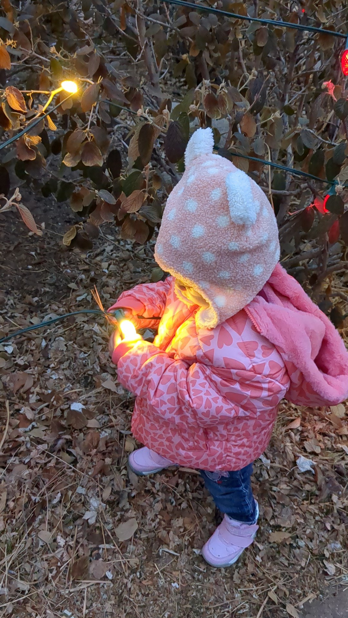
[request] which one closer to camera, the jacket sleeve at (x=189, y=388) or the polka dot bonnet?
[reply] polka dot bonnet
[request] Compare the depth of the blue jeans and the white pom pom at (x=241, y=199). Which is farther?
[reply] blue jeans
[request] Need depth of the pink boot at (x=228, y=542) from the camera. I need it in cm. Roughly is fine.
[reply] 112
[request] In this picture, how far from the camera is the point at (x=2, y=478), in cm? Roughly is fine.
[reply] 122
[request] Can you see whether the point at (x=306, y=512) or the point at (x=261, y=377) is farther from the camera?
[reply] point at (x=306, y=512)
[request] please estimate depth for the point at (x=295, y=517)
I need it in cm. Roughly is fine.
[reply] 121
